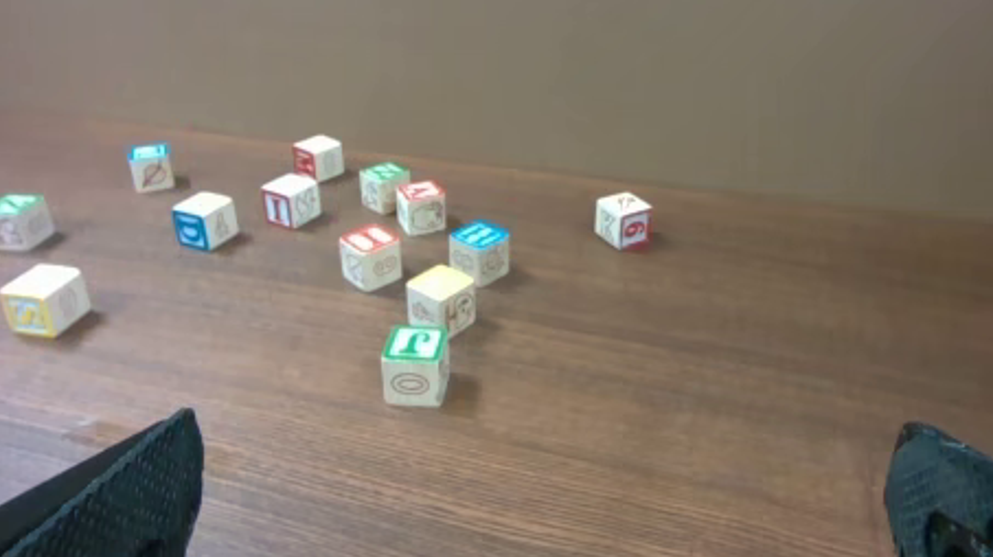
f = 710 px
teleop here, will the red-faced cube at (623, 211) fit between the pads at 18 mm open? Answer yes or no. Answer: no
Quick check: width of the green-topped cube at (417, 343), in millimetres? Answer: 33 mm
distance camera the red-faced cube at (623, 211)
Measure in millimetres. Answer: 517 mm
